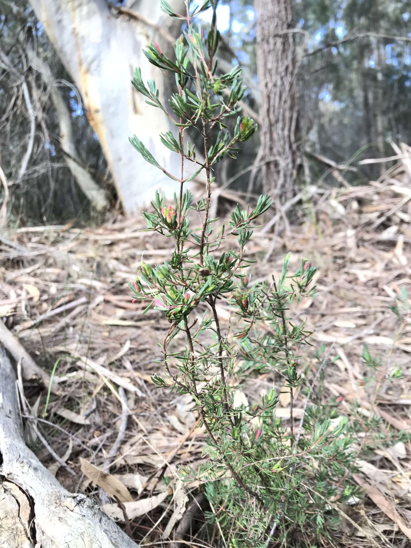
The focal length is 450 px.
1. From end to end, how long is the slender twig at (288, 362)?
6.7 inches.
